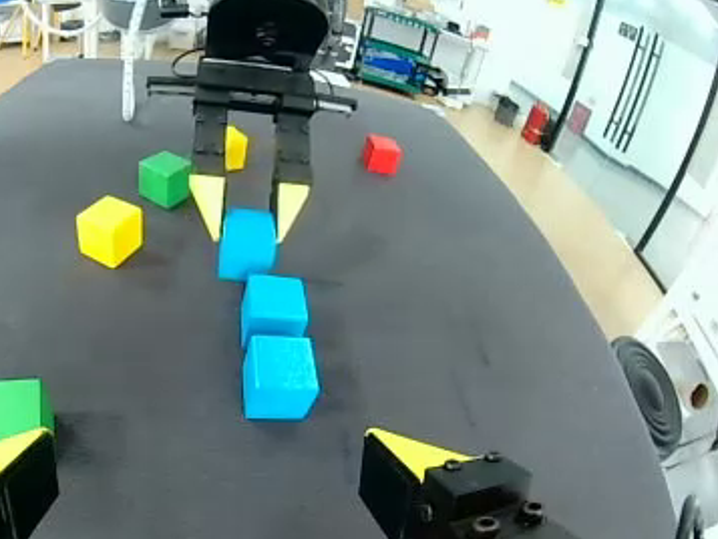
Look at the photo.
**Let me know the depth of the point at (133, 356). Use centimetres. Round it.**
19 centimetres

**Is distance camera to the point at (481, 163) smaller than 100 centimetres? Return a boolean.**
true

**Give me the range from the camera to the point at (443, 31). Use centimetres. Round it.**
380 centimetres

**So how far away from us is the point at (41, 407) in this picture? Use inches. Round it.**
5 inches

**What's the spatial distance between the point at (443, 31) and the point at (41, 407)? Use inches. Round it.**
179 inches

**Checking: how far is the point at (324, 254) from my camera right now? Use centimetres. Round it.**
31 centimetres

